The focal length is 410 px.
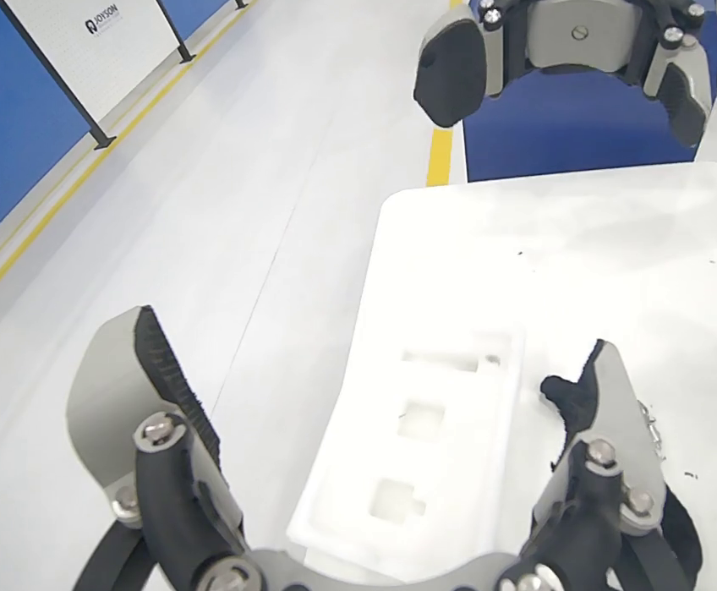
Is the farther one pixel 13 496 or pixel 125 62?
pixel 125 62

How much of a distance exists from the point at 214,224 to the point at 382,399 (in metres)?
1.787

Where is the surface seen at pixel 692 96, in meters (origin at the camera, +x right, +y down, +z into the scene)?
(0.146, -0.088, 0.167)

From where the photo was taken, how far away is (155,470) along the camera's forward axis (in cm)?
7.4

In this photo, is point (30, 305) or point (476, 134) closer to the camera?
point (476, 134)

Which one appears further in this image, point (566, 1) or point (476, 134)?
point (476, 134)

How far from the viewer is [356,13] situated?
3.514 meters

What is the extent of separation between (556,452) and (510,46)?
0.382 meters

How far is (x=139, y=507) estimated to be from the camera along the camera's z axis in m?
0.072

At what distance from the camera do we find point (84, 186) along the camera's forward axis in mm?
2789

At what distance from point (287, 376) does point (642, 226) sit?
1070 mm

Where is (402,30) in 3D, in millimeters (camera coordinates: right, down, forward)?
(324, -1928, 3004)

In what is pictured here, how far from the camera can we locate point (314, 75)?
290.7cm

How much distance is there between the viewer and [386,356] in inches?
20.40

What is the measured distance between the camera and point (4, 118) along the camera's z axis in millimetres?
2543

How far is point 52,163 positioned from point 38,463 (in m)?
2.279

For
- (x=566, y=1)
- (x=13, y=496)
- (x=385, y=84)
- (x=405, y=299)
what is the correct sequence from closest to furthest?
(x=566, y=1) < (x=405, y=299) < (x=13, y=496) < (x=385, y=84)

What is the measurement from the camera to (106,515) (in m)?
1.192

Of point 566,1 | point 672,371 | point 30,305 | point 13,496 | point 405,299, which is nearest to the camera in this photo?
point 566,1

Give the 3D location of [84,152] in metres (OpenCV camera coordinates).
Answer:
(-2.025, -1.055, 3.088)

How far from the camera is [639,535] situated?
0.230 feet

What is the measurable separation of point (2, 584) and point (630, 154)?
1982 millimetres

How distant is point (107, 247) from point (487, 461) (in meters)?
2.344
